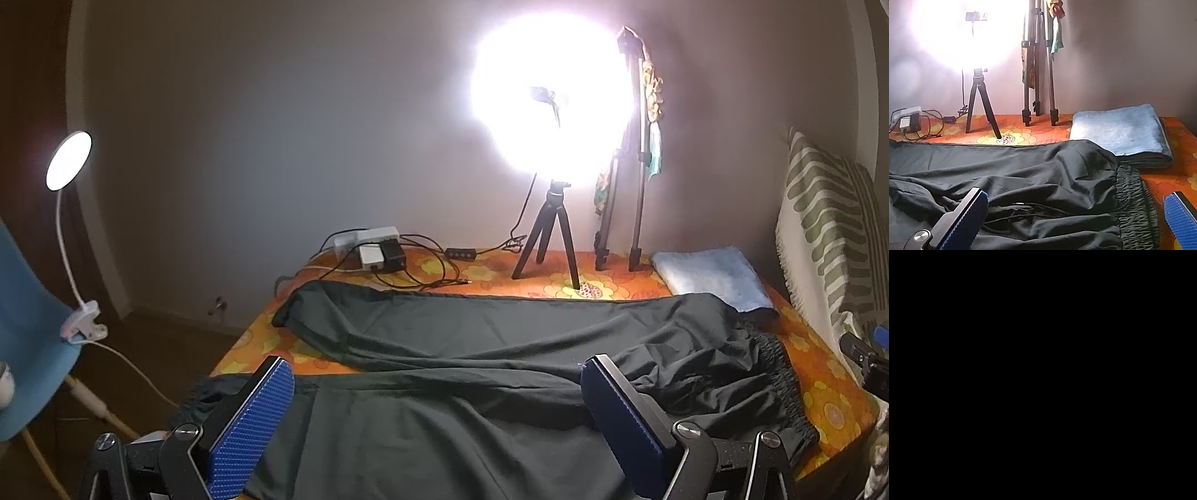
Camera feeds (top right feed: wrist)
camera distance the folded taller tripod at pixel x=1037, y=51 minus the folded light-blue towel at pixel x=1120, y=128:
9.0 centimeters.
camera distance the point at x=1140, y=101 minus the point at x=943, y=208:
34.7 centimeters.
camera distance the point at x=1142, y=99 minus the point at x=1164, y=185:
29.9 centimeters.
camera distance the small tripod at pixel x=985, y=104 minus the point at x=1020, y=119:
-12.5 centimeters.
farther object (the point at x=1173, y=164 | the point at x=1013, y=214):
The point at x=1173, y=164.
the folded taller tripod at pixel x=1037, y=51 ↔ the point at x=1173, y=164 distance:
46.1 centimeters.
